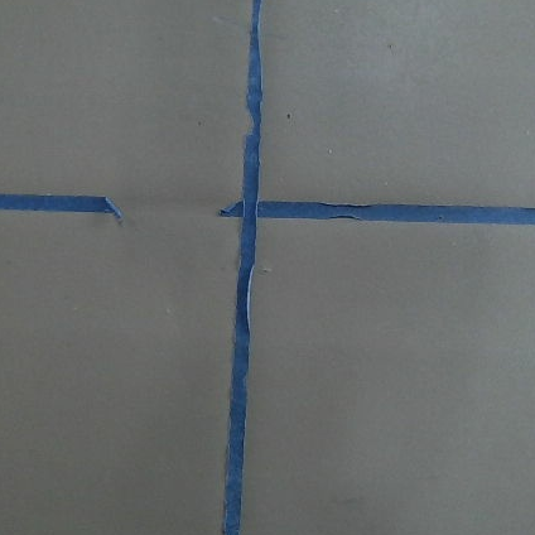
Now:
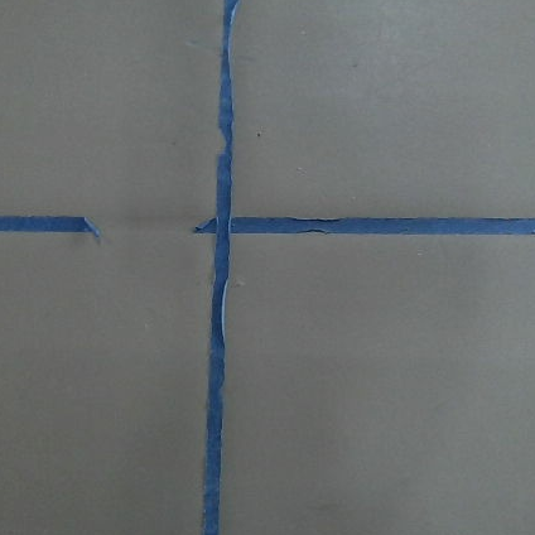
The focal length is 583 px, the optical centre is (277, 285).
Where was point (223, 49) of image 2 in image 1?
[254, 26]
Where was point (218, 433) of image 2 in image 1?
[241, 423]
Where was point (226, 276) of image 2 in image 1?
[252, 262]
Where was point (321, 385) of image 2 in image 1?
[348, 376]
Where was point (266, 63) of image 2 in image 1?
[298, 41]
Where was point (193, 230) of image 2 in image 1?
[219, 213]
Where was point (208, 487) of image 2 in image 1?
[230, 479]
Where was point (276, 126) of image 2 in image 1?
[307, 107]
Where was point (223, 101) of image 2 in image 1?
[253, 80]
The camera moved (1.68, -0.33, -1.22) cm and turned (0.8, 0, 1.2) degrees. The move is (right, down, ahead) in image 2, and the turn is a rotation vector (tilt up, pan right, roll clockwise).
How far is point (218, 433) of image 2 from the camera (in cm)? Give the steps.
Match in image 1: (241, 423)
Lens distortion: small
Without the rotation = (241, 423) rotated by (-0.8, 0, -1.2) degrees = (244, 432)
Disparity in x = 244 - 218 = 26 px
Pixels from centre = 244 - 277 = -33 px
Depth = (focal length * move right - pixels from centre * move ahead) / disparity = (583 * 1.68 - (-33) * (-1.22)) / 26 = (979.44 - 40.26) / 26 = 939.18 / 26 = 36.1 cm
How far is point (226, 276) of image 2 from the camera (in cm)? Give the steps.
Match in image 1: (252, 262)
Lens distortion: small
Without the rotation = (252, 262) rotated by (-0.8, 0, -1.2) degrees = (252, 271)
Disparity in x = 252 - 226 = 26 px
Pixels from centre = 252 - 277 = -25 px
Depth = (focal length * move right - pixels from centre * move ahead) / disparity = (583 * 1.68 - (-25) * (-1.22)) / 26 = (979.44 - 30.5) / 26 = 948.94 / 26 = 36.5 cm
